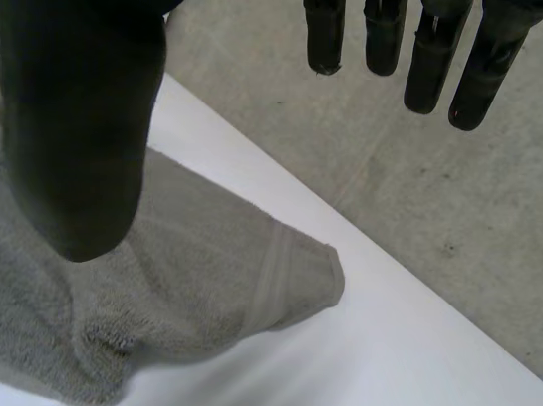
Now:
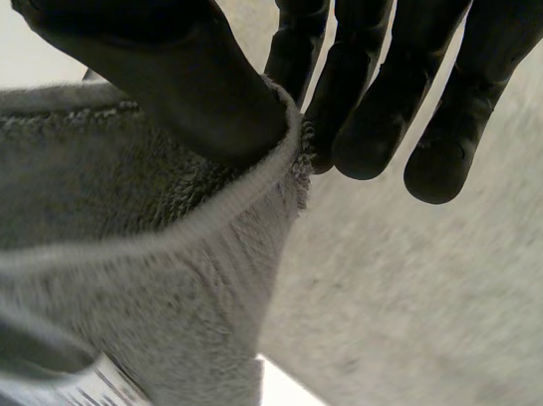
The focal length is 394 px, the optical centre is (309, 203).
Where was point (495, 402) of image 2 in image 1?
out of view
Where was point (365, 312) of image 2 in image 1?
[472, 203]
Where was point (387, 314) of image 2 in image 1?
[495, 207]
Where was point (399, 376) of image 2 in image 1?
[499, 264]
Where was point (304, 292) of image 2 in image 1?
[411, 180]
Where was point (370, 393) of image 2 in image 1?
[467, 277]
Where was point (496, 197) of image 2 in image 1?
out of view
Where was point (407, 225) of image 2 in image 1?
[530, 118]
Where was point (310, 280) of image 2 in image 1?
[418, 168]
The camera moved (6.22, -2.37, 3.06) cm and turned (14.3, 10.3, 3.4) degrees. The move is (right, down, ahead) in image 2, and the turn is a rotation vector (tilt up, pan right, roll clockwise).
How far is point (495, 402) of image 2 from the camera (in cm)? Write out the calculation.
Same point in image 1: out of view, so can't triangulate
Depth by eye ≈ 54.0 cm
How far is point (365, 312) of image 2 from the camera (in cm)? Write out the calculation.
Same point in image 1: (472, 203)
Lens distortion: small
Corrected for the turn = (472, 203) rotated by (-14.3, -10.3, -3.4) degrees = (400, 293)
Disparity in x = 400 − 365 = 35 px
Pixels from centre = 400 − 309 = 91 px
Depth = (focal length × move right − pixels from centre × move ahead) ÷ disparity = (394 × 6.22 − 91 × 3.06) ÷ 35 = (2450.68 − 278.46) ÷ 35 = 2172.22 ÷ 35 = 62.1 cm
